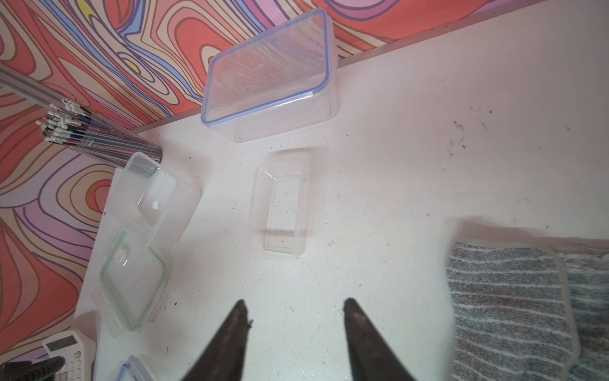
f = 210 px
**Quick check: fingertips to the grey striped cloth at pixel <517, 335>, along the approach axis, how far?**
6 cm

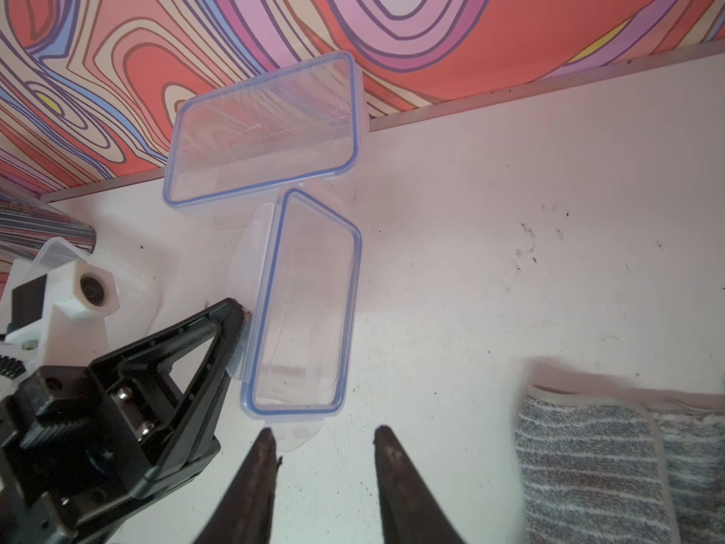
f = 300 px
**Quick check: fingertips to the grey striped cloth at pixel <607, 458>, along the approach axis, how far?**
8 cm

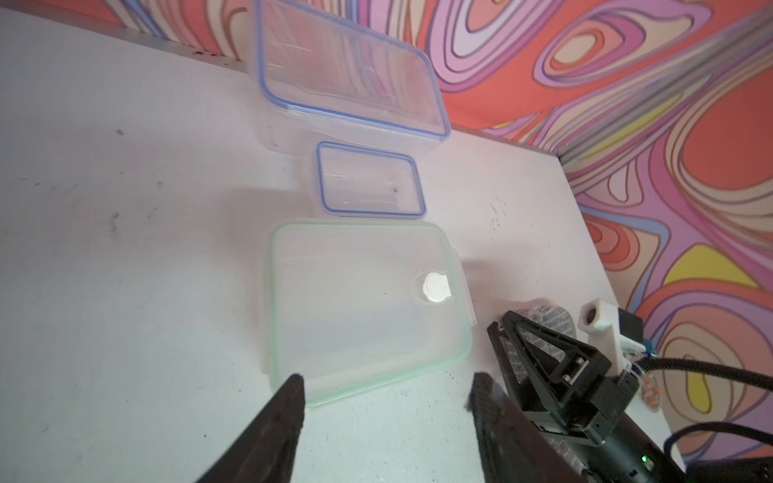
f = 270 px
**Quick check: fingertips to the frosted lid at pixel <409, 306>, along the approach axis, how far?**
14 cm

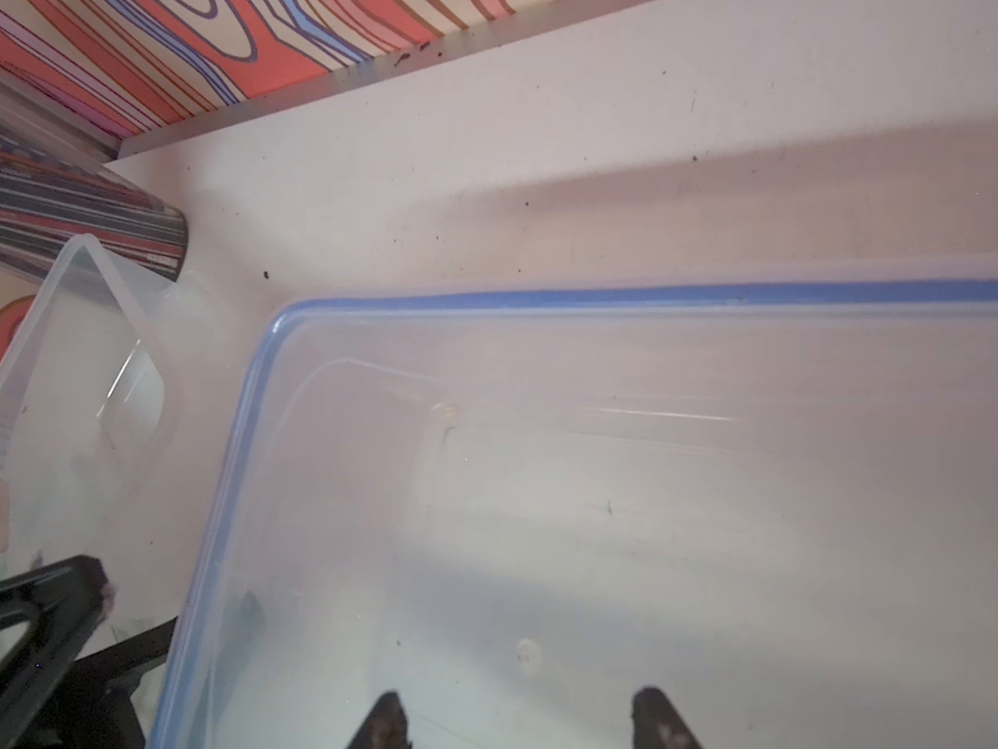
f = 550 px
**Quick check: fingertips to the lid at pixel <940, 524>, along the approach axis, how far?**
6 cm

